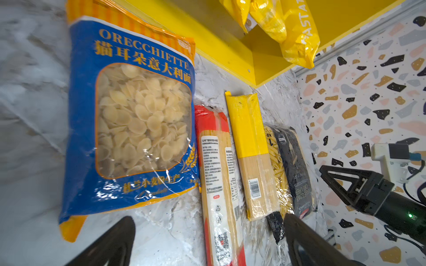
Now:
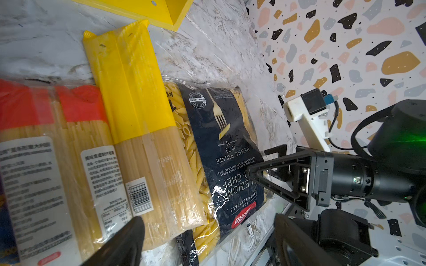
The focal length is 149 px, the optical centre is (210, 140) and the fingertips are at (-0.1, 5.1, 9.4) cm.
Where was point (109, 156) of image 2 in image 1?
[232, 153]
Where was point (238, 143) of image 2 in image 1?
[300, 169]
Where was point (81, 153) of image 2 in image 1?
[225, 148]
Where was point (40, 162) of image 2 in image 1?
[215, 148]
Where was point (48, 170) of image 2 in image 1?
[217, 153]
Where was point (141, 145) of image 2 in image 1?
[256, 160]
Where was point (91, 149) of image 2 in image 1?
[227, 147]
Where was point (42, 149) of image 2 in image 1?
[215, 142]
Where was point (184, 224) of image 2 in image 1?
[274, 208]
